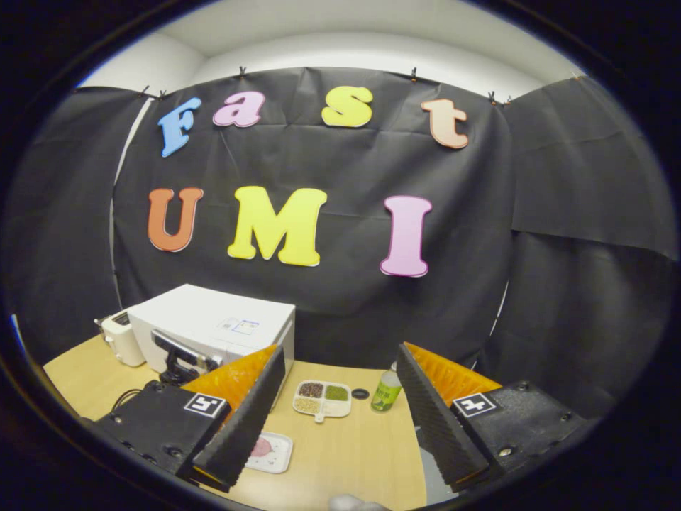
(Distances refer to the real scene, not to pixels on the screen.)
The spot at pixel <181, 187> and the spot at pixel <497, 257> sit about 134.3 centimetres from each other.
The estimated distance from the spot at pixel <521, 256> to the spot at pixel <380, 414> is 78.2 centimetres.
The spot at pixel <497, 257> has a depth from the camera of 73.1 centimetres.
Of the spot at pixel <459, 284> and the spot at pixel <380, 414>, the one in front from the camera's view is the spot at pixel <380, 414>.
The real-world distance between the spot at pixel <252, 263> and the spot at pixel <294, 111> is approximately 70.8 centimetres.
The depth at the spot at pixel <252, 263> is 79.4 centimetres.
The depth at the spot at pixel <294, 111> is 71.4 centimetres.
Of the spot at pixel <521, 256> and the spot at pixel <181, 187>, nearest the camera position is the spot at pixel <521, 256>.
